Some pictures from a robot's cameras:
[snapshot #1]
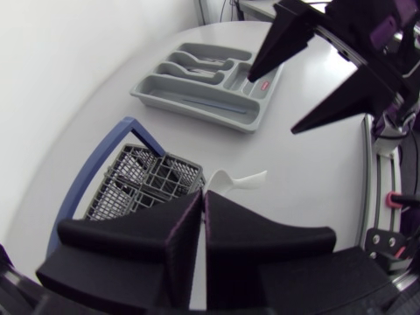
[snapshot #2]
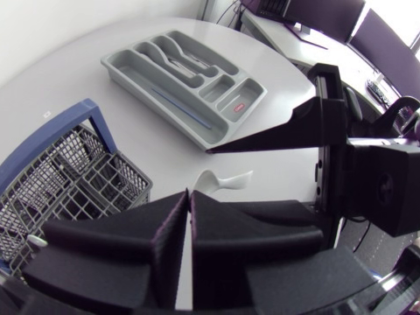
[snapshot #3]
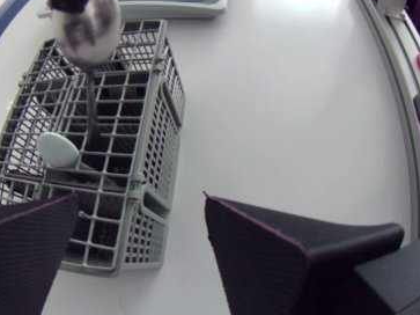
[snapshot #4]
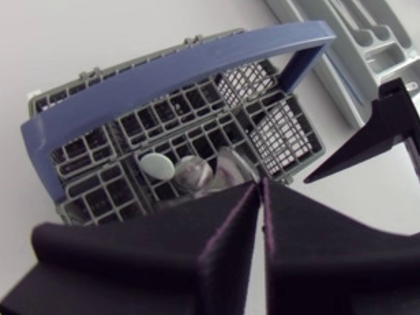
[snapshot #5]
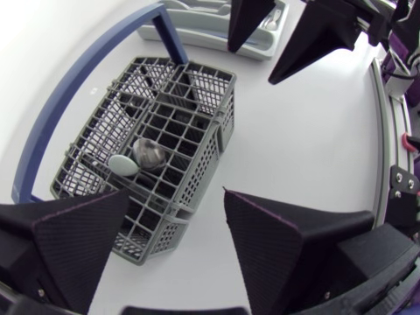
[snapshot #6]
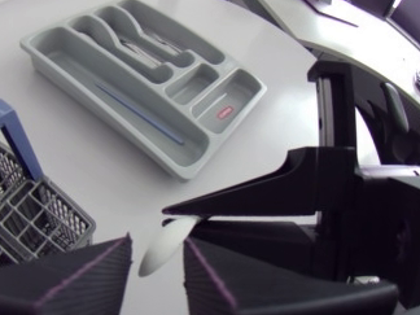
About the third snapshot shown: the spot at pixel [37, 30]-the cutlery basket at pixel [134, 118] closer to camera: cutlery basket at pixel [134, 118]
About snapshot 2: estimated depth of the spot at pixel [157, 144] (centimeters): 38.4
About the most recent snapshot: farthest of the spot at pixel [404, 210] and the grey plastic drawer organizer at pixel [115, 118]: grey plastic drawer organizer at pixel [115, 118]
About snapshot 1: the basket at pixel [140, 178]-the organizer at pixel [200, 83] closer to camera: basket
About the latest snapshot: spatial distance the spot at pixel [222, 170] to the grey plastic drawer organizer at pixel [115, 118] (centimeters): 17.1
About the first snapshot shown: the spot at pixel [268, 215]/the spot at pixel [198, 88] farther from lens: spot at pixel [198, 88]
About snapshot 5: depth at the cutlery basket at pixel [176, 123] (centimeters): 19.2
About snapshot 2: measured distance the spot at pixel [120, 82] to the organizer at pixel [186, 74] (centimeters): 17.0
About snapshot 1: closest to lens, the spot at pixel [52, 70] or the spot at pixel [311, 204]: spot at pixel [311, 204]
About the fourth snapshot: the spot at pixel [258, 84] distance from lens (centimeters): 26.9
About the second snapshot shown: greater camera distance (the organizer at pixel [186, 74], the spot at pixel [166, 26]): spot at pixel [166, 26]
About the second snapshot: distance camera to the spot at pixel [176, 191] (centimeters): 34.8
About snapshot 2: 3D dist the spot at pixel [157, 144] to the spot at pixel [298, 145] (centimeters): 31.5
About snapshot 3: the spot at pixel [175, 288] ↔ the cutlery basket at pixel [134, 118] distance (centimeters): 17.2
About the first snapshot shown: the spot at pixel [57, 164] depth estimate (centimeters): 49.6
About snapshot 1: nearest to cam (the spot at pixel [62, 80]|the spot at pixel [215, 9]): spot at pixel [62, 80]
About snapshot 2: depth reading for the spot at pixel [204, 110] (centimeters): 42.4
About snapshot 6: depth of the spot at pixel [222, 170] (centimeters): 43.6
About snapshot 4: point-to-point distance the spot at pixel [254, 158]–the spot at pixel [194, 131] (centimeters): 5.3
